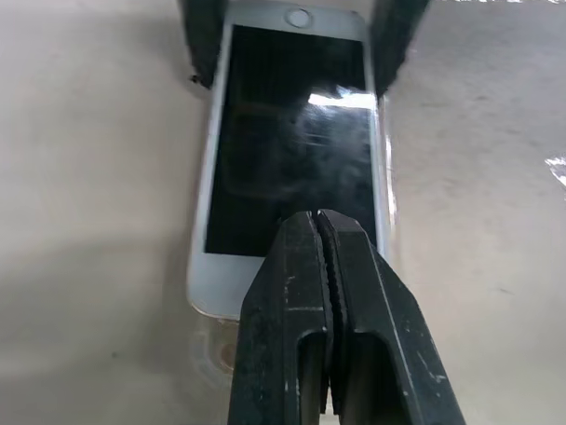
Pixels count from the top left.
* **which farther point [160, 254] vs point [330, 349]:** point [160, 254]
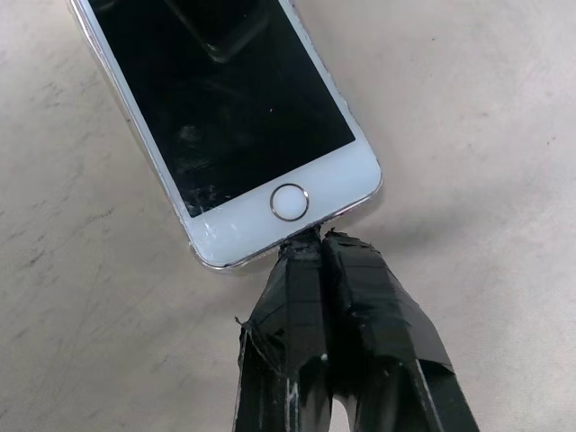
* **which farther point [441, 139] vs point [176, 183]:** point [441, 139]
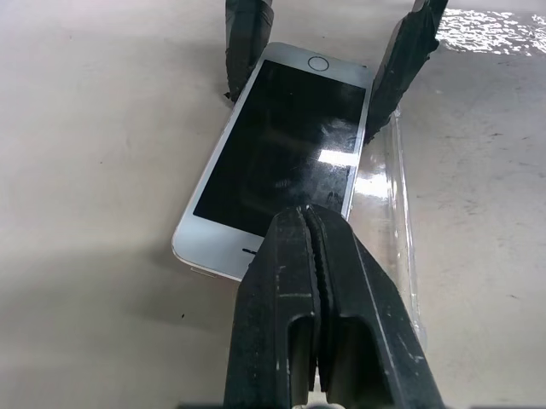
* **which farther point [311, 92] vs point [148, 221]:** point [311, 92]
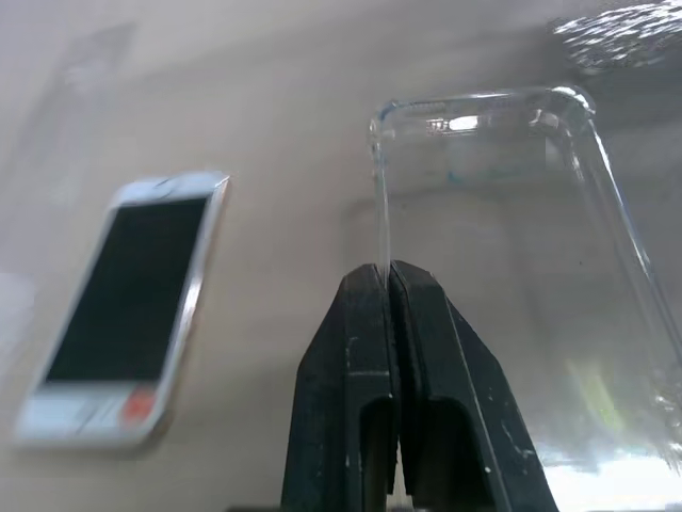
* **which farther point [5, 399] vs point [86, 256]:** point [86, 256]
